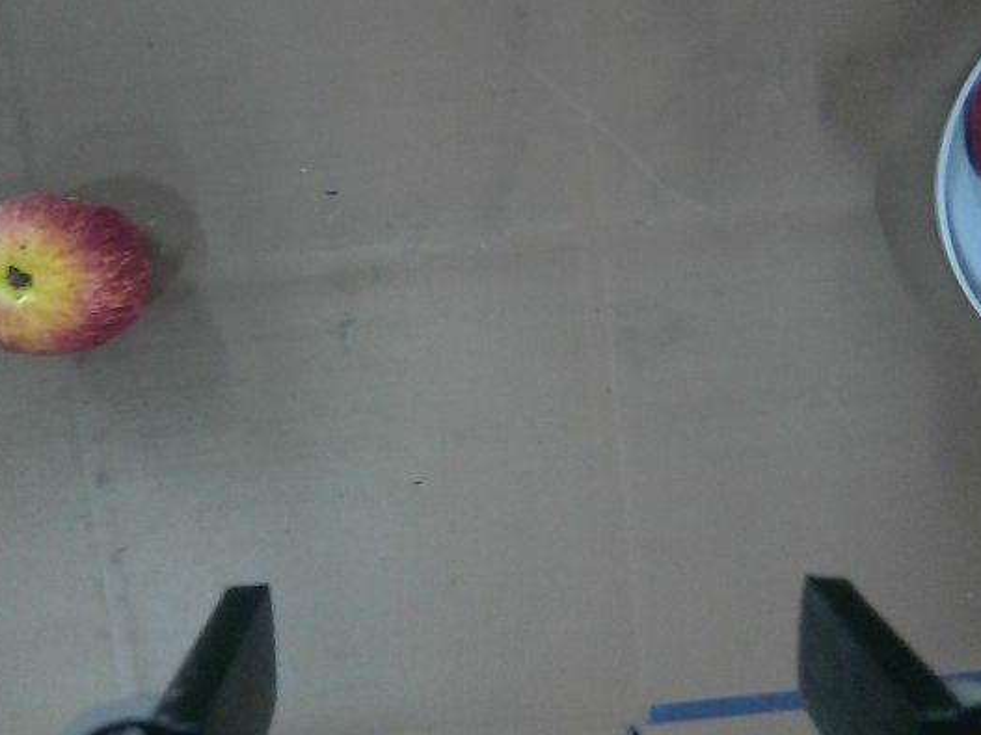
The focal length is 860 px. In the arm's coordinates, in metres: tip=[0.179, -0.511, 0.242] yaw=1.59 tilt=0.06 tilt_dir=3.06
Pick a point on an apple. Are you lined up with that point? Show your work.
Apple: pixel (56, 272)
Spot straight below the gripper: (495, 393)
Error right in the image ~ -0.171 m
Error up in the image ~ 0.062 m
Image right, in the arm's axes = (cos(yaw), sin(yaw)) = (cos(1.59), sin(1.59)) = (-0.019, 1.000)
Image up, in the arm's axes = (-sin(yaw), cos(yaw)) = (-1.000, -0.019)
Move = error right * image right + error up * image up = -0.171 * (-0.019, 1.000) + 0.062 * (-1.000, -0.019) = (-0.059, -0.172) m
New position = tip + move = (0.179, -0.511) + (-0.059, -0.172) = (0.120, -0.683) m
Distance to move = sqrt((-0.059)**2 + (-0.172)**2) = 0.182 m
Lined up (within 0.02 m)? 0.182 >= 0.02, so no
